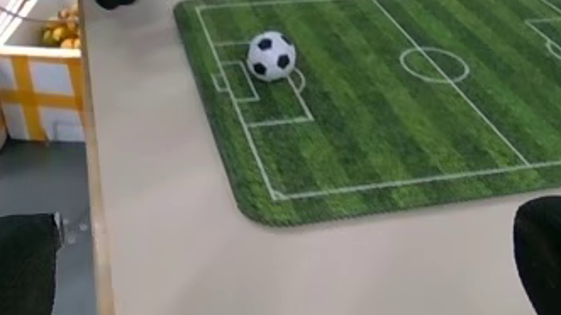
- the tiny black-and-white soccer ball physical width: 2.2cm.
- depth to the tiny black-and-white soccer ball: 29.9cm.
